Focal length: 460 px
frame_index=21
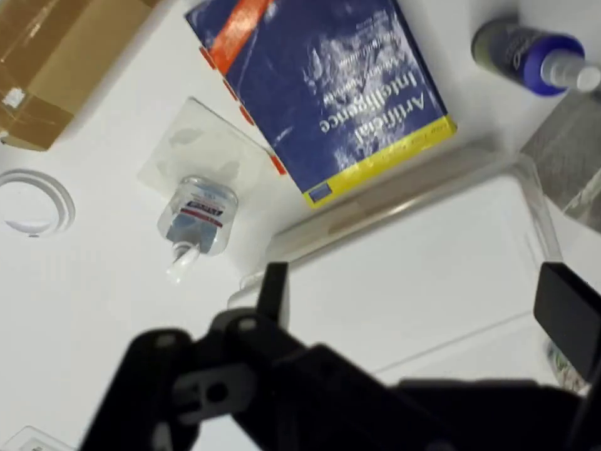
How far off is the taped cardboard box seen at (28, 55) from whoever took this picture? 17.4 inches.
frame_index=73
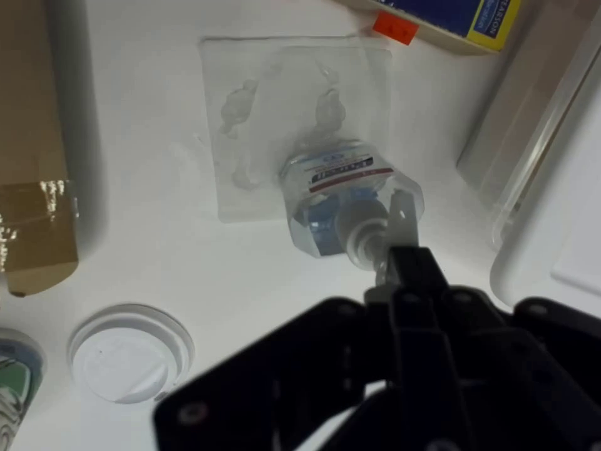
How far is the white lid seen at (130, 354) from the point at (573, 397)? 13.4 inches.
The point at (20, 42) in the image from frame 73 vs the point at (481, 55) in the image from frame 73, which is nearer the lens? The point at (20, 42) in the image from frame 73.
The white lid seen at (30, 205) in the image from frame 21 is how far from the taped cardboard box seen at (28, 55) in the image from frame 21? 7.8 inches.
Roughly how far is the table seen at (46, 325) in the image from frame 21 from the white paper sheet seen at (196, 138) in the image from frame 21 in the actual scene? 14.6 inches.
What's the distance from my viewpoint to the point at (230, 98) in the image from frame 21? 20.3 inches.
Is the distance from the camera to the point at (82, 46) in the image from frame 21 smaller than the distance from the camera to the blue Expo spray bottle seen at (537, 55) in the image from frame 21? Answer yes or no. No.
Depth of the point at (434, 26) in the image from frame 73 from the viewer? 10.4 inches.
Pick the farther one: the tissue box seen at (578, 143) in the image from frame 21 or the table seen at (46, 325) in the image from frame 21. The table.
